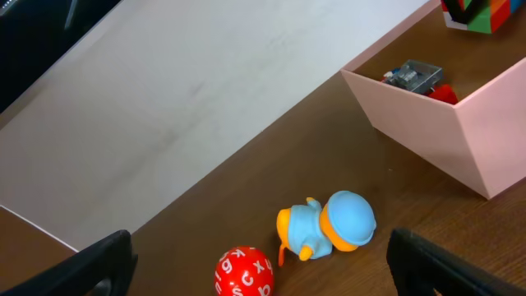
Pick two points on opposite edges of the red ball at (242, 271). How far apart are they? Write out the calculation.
True size ≈ 5.9 cm
Endpoints: (215, 271), (272, 271)
Size in the image = 272 − 215 = 57 px
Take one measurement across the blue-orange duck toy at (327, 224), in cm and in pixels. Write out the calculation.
True size ≈ 10.1 cm
Endpoints: (279, 235), (373, 215)
Size in the image = √((373 − 279)² + (235 − 215)²) = 96 px
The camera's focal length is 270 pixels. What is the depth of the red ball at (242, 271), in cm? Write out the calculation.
Depth = focal length × true size ÷ size in the image = 270 × 5.9 ÷ 57 = 27.9 cm
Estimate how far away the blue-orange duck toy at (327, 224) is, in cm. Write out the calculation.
Depth = focal length × true size ÷ size in the image = 270 × 10.1 ÷ 96 = 28.4 cm
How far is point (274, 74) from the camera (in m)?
0.592
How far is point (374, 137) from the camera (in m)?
0.373
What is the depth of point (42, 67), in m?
0.526
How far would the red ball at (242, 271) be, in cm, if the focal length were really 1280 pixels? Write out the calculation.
Depth = focal length × true size ÷ size in the image = 1280 × 5.9 ÷ 57 = 132.5 cm
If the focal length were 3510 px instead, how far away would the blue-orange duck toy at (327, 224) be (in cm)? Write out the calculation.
Depth = focal length × true size ÷ size in the image = 3510 × 10.1 ÷ 96 = 369.3 cm
